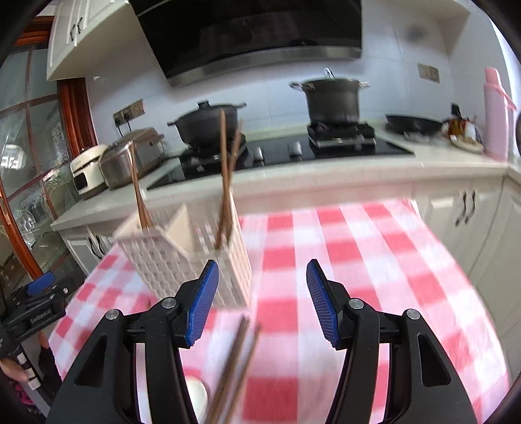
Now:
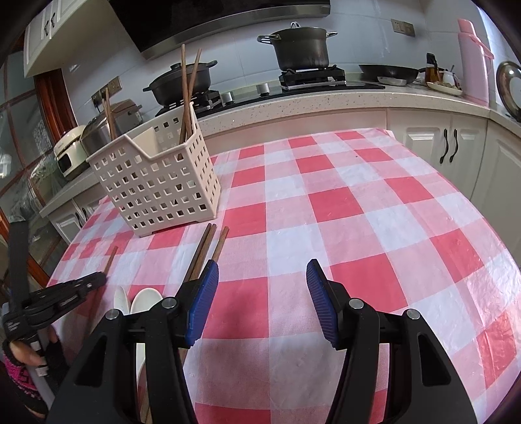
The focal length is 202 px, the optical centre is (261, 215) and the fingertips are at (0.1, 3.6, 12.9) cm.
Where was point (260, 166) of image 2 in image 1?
[290, 245]
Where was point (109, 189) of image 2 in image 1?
[138, 266]
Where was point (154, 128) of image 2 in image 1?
[187, 206]
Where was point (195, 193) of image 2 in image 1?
[232, 290]
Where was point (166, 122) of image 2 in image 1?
[200, 201]
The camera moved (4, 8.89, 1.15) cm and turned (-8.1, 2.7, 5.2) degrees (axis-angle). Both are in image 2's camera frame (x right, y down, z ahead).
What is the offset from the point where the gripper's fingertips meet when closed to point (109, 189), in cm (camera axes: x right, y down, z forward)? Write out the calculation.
Same point in image 1: (138, 266)
Lens distortion: too large to triangulate
Depth by eye ≈ 21.7 cm
Right of the camera ≈ -20.9 cm
Down from the camera ≈ -3.6 cm
Offset = (right, down, depth) - fingertips = (-20.9, -3.6, 21.7) - (0.1, 3.6, 12.9) = (-21.0, -7.2, 8.8) cm
Between the fingers? no
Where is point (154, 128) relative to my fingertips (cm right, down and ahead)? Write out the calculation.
Same point in image 1: (187, 206)
Lens distortion: too large to triangulate
Depth by eye ≈ 24.6 cm
Right of the camera ≈ -15.8 cm
Down from the camera ≈ -12.9 cm
Offset = (right, down, depth) - fingertips = (-15.8, -12.9, 24.6) - (0.1, 3.6, 12.9) = (-15.9, -16.5, 11.7) cm
Between the fingers? no
